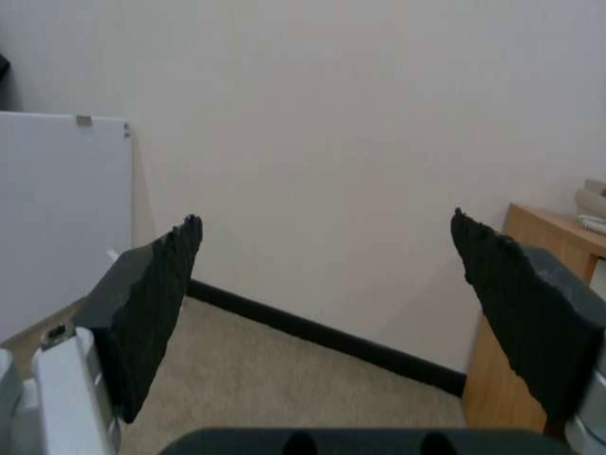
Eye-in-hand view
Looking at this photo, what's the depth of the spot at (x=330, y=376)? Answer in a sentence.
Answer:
The distance between the lens and the spot at (x=330, y=376) is 34.0 in.
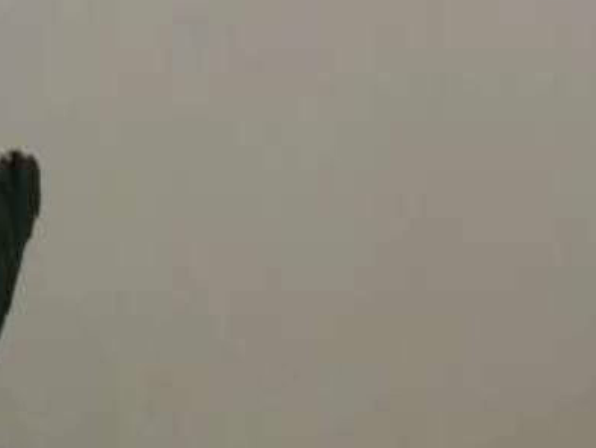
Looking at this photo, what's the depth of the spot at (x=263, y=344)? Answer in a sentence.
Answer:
The distance between the lens and the spot at (x=263, y=344) is 34.6 in.
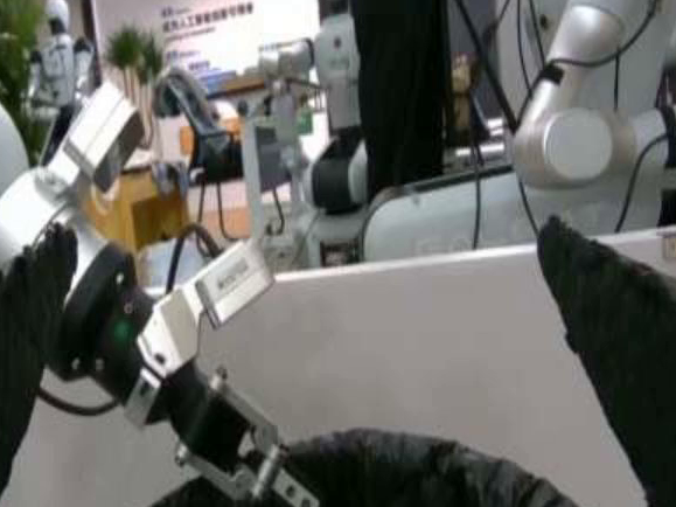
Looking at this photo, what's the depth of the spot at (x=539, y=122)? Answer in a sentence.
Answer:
The distance between the lens and the spot at (x=539, y=122) is 35.1 in.
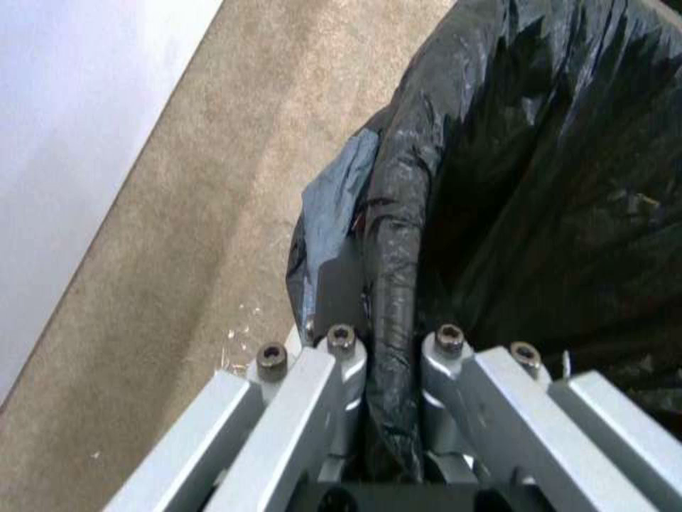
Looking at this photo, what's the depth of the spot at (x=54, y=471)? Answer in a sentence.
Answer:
The distance between the lens and the spot at (x=54, y=471) is 13.9 in.
